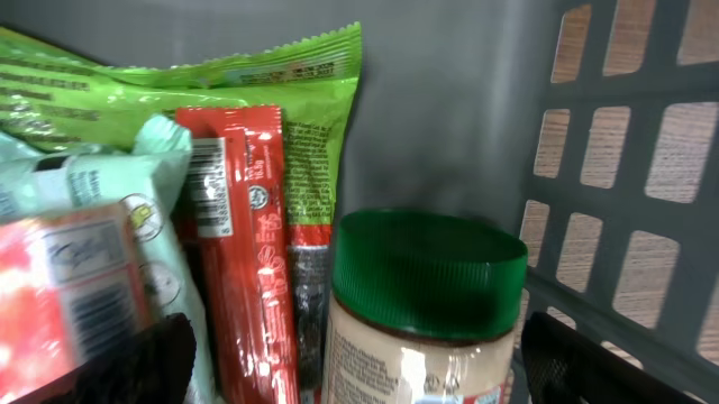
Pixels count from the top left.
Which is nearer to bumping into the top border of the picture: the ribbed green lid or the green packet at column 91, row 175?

the green packet

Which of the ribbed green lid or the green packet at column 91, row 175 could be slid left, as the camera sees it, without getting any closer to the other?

the green packet

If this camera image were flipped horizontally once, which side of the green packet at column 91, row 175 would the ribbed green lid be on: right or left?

left

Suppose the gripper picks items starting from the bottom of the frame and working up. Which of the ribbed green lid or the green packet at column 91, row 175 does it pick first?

the ribbed green lid

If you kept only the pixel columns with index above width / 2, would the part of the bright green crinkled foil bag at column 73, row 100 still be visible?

no

